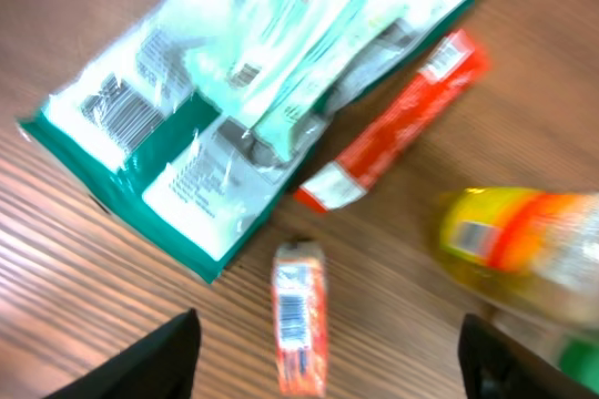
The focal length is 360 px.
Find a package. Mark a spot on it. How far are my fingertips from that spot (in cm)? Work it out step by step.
Where the fingertips would meet: at (328, 330), depth ~ 9.5 cm
Package: at (455, 67), depth ~ 23.2 cm
Ahead = object depth - fingertip depth = 23.2 - 9.5 = 13.7 cm
Right of the fingertips ~ 8.2 cm
Down from the fingertips ~ -12.0 cm
Distance = sqrt(ahead**2 + right**2 + down**2) = sqrt(13.7**2 + 8.2**2 + (-12.0)**2) = 20.0 cm
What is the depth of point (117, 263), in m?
0.229
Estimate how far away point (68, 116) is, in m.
0.201
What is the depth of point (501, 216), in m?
0.173
